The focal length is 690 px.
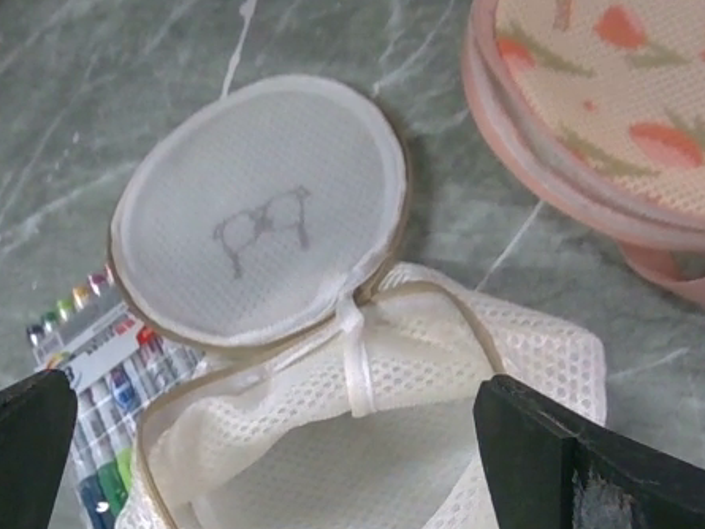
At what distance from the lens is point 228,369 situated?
0.970ft

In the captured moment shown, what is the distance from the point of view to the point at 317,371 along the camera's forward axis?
271 mm

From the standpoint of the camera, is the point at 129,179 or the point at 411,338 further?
the point at 129,179

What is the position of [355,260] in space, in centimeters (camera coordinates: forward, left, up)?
(31.6, -0.1, 0.2)

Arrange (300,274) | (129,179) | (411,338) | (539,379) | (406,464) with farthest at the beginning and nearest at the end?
(129,179)
(300,274)
(406,464)
(411,338)
(539,379)

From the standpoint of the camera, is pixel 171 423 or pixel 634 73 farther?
pixel 634 73

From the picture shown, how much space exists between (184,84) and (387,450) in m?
0.250

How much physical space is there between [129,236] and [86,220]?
6.3 cm

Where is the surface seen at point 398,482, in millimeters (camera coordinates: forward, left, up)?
(294, -19, -94)

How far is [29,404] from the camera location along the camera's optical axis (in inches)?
4.75

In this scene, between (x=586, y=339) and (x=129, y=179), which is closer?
(x=586, y=339)

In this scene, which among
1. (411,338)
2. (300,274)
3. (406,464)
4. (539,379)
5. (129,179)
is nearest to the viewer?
(539,379)

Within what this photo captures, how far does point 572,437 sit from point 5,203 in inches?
16.71

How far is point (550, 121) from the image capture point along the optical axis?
0.918ft

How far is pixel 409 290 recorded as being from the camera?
28.4cm

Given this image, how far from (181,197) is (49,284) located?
10.5 centimetres

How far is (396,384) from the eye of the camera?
26.6 cm

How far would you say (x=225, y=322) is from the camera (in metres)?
0.328

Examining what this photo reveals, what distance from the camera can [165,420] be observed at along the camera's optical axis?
0.259 meters

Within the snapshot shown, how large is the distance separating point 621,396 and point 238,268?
0.185m

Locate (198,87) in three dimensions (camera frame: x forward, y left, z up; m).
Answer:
(0.409, 0.092, 0.105)

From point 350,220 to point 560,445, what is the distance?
0.782 ft

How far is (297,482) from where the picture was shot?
30.8 cm
